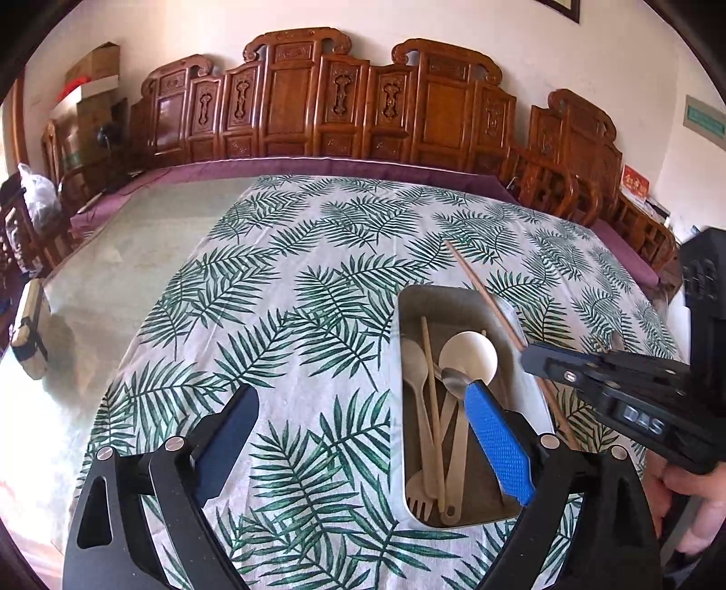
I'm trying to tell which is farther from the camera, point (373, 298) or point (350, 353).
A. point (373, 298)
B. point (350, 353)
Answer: A
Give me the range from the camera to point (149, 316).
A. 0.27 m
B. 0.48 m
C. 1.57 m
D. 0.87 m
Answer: A
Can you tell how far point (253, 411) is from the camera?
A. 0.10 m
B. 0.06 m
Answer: A
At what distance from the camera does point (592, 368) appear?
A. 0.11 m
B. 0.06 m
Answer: A
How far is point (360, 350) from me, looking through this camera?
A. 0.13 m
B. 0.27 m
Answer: B
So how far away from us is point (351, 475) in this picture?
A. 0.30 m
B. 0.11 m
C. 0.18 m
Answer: C
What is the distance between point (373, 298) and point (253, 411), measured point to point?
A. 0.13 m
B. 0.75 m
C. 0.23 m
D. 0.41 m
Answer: C
